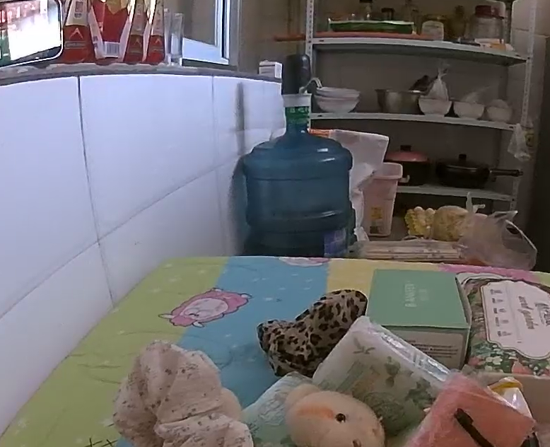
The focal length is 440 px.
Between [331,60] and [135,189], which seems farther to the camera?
[331,60]

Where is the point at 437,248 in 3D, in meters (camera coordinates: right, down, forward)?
(0.393, 0.053, 1.004)

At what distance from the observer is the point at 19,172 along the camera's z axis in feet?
1.14

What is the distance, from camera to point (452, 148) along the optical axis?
2.07 m

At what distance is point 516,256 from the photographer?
98.2 centimetres

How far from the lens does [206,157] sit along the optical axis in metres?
0.83

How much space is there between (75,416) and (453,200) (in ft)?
6.40

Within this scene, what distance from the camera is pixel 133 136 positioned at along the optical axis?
21.95 inches

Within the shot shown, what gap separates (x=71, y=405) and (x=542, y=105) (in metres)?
2.32

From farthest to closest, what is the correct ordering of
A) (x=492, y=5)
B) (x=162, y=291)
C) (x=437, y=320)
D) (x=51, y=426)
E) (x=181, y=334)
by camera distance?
(x=492, y=5), (x=162, y=291), (x=181, y=334), (x=51, y=426), (x=437, y=320)

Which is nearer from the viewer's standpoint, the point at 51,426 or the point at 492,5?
the point at 51,426

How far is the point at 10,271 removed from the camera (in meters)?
0.33

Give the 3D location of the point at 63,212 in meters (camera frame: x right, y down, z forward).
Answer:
(-0.220, -0.024, 0.416)

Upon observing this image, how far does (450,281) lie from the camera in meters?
0.30

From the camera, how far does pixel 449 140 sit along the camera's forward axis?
206.1 centimetres

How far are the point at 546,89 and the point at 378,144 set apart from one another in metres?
1.22

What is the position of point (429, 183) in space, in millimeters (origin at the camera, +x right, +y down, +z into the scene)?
(720, -211, 1986)

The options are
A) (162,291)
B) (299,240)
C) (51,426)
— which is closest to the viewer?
(51,426)

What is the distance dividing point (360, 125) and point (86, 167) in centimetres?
179.7

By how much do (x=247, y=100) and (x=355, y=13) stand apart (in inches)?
50.51

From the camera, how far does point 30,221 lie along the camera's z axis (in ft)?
1.19

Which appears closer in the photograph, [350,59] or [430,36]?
[430,36]

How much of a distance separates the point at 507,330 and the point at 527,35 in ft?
6.97
